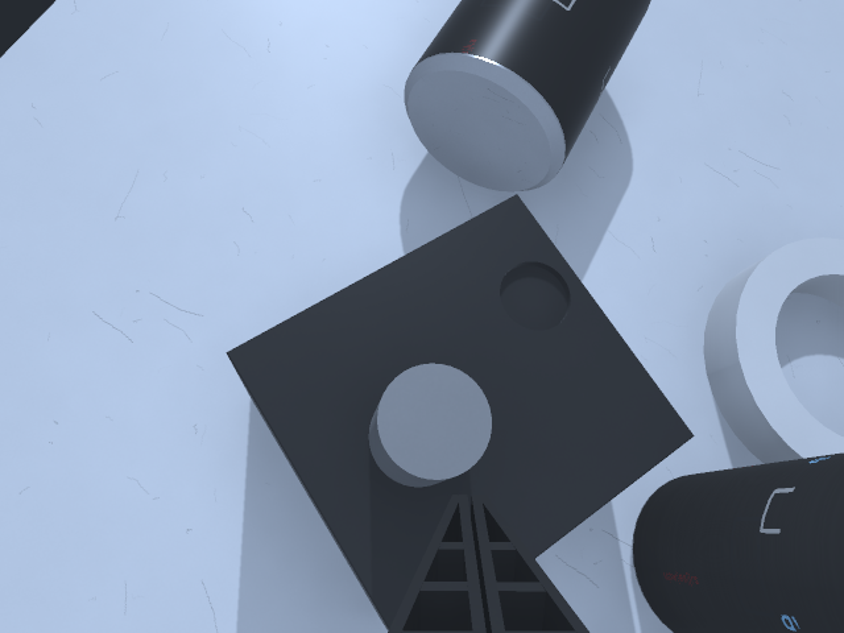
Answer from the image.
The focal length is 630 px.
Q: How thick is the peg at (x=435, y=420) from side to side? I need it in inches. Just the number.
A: 1.2
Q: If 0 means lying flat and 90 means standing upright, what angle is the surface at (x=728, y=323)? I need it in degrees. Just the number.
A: 90
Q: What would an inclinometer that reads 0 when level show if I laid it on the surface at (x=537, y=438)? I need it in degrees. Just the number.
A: 0
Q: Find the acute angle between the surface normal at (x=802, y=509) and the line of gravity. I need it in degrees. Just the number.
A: 90
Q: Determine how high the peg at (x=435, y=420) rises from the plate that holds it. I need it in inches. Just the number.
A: 1.2
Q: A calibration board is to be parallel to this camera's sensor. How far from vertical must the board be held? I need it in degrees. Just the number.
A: 70
